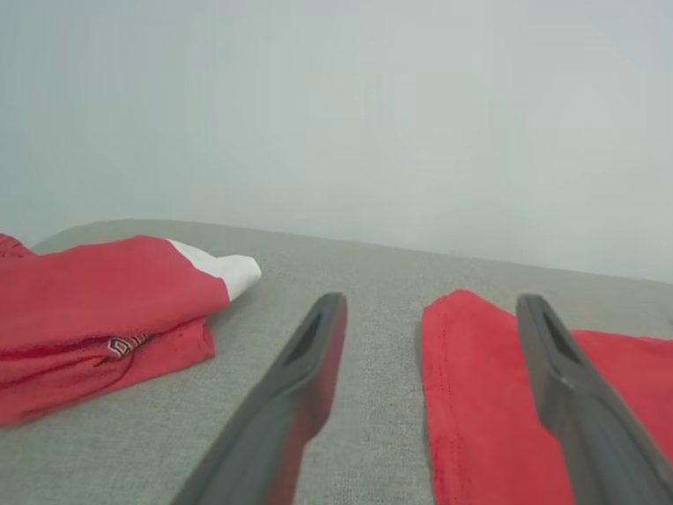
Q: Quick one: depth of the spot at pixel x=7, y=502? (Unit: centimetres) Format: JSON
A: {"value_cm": 21.7}
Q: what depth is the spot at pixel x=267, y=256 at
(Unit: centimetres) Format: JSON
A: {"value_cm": 43.9}
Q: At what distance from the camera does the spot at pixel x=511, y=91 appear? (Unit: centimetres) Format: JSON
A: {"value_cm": 57.0}
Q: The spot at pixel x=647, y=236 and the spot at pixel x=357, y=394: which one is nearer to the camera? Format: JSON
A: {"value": "spot at pixel x=357, y=394"}
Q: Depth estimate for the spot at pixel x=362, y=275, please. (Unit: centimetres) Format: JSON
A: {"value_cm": 40.8}
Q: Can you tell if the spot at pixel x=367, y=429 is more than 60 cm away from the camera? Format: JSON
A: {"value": false}
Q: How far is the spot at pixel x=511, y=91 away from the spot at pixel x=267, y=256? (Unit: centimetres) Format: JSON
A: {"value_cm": 40.2}
